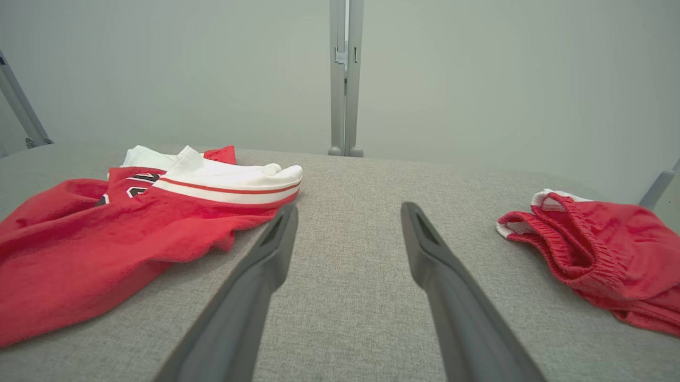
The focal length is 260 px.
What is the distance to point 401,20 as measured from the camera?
0.54 m

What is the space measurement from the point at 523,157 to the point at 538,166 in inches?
2.20

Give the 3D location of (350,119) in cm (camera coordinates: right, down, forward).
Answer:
(3.0, -18.6, 66.8)

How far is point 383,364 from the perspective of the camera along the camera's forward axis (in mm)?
168

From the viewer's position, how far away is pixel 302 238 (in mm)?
254

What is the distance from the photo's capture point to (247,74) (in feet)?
2.06

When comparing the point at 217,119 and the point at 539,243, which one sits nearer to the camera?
the point at 539,243

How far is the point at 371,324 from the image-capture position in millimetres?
187

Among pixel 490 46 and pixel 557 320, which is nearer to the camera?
pixel 557 320

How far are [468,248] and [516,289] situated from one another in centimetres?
5.0

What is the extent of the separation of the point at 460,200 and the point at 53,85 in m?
1.08

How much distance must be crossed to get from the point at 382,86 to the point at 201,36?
17.17 inches

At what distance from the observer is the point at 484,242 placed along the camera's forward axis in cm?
25.6

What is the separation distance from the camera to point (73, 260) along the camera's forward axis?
7.61 inches

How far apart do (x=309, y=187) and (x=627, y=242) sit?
1.035 ft

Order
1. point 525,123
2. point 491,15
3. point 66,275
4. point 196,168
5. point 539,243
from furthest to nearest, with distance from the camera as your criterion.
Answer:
point 525,123 → point 491,15 → point 196,168 → point 539,243 → point 66,275

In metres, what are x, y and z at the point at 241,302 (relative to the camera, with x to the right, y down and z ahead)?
(-0.025, 0.029, 0.067)

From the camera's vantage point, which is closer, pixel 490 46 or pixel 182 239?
pixel 182 239

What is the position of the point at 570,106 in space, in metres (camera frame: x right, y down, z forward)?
(0.549, -0.203, 0.598)

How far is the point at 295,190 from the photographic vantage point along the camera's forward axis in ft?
0.95

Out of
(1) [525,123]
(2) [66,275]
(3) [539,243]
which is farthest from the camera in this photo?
(1) [525,123]

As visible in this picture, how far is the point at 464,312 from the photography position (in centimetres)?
6.5

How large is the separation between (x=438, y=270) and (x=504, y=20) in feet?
2.17
